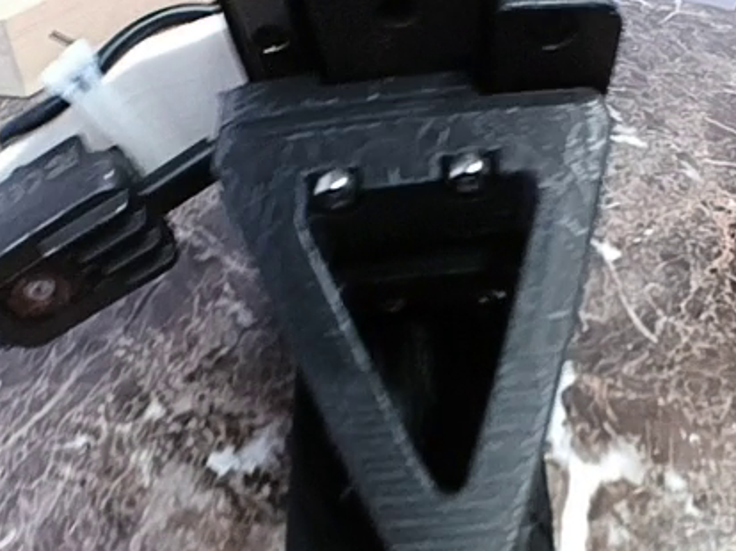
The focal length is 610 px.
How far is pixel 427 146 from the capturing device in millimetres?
93

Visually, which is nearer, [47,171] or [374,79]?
[374,79]

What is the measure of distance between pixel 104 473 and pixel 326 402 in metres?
0.074

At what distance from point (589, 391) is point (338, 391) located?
74 mm

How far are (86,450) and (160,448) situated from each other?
0.068 feet

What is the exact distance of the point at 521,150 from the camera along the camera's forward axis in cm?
9.1

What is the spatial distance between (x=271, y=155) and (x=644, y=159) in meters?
0.170

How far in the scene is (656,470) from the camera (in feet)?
0.380

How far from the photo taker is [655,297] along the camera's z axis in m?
0.156

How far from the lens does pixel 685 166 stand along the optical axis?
208 mm

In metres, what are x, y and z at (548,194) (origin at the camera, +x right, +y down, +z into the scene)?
(0.027, -0.012, 0.088)

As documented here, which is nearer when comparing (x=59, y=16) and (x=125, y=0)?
(x=59, y=16)

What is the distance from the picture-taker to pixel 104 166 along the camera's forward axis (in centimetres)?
11.9

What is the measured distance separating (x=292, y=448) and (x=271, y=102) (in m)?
0.071

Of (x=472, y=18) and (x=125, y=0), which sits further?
(x=125, y=0)

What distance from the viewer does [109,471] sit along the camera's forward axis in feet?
0.423

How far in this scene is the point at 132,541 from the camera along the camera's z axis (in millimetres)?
115

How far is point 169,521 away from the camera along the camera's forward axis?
118 millimetres

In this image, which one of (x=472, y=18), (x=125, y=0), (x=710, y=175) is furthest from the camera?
(x=125, y=0)

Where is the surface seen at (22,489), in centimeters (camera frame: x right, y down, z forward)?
(-8.5, 5.0, 12.6)

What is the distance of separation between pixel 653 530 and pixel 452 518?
54 millimetres

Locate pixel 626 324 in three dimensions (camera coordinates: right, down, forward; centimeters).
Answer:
(6.8, 1.2, 15.0)

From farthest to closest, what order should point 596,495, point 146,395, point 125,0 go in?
point 125,0, point 146,395, point 596,495
